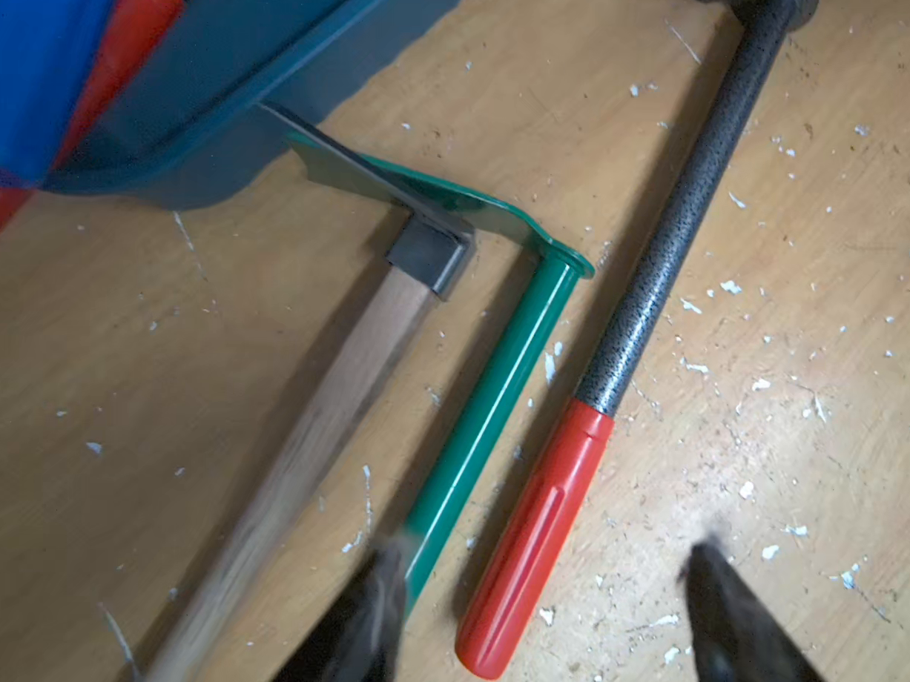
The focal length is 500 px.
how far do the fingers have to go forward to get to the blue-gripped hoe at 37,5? 9.3 cm
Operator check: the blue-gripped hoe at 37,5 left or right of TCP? Left
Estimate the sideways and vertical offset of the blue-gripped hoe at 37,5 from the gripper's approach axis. 13.6 cm to the left / 9.0 cm up
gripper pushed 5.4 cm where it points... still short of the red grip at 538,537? Yes
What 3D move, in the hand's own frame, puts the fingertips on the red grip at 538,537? 0.4 cm to the right / 10.0 cm down / 8.4 cm forward
